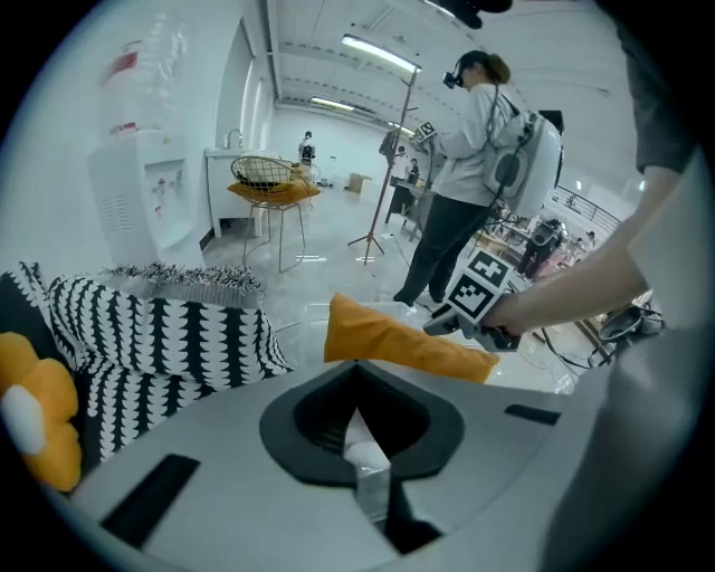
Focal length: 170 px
Taking depth into account, the surface at <406, 194> and the surface at <388, 250> are one hundred thirty-seven centimetres apart.
The scene depth at the surface at <242, 163> is seventy-five centimetres.
The scene depth at the surface at <273, 165> is seventy-eight centimetres.
In camera coordinates, the surface at <388, 250> has a depth of one hundred ninety-one centimetres.
